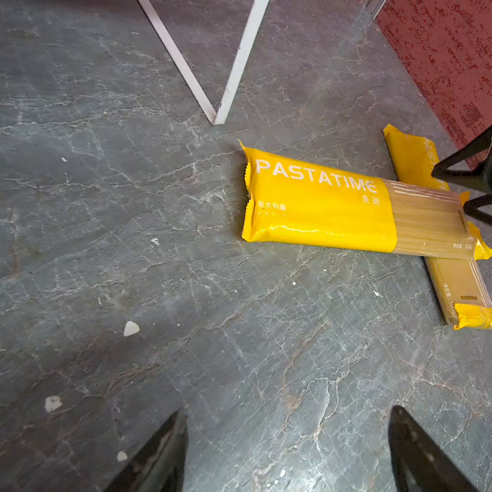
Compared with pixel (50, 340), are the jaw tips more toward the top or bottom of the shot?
The jaw tips are nearer the bottom of the shot than pixel (50, 340).
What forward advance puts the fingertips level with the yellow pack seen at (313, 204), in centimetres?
19 centimetres ahead.
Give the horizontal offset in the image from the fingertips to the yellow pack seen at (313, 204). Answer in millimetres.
Roughly 25 millimetres to the right for the yellow pack seen at (313, 204).
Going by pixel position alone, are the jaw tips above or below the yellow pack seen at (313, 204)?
The jaw tips appear below the yellow pack seen at (313, 204) in the picture.
